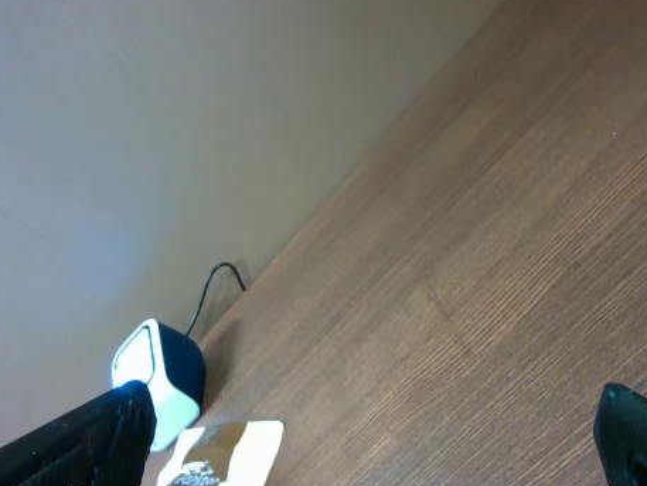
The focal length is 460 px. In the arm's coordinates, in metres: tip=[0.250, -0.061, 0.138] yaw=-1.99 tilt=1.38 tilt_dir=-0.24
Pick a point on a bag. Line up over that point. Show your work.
Bag: pixel (217, 456)
Where the gripper would land: below the picture
Gap right in the picture ≈ -0.341 m
Gap up in the picture ≈ 0.144 m
Picture right, in the arm's axes = (cos(yaw), sin(yaw)) = (cos(-1.99), sin(-1.99)) = (-0.407, -0.913)
Picture up, in the arm's axes = (-sin(yaw), cos(yaw)) = (0.913, -0.407)
Move = gap right · picture right + gap up · picture up = -0.341 · (-0.407, -0.913) + 0.144 · (0.913, -0.407) = (0.270, 0.253) m
Goal = tip + move = (0.250, -0.061) + (0.270, 0.253) = (0.520, 0.192) m
Distance to move = √(0.270² + 0.253²) = 0.370 m
Lined up to begin with (within 0.02 m)? 0.370 ≥ 0.02, so no
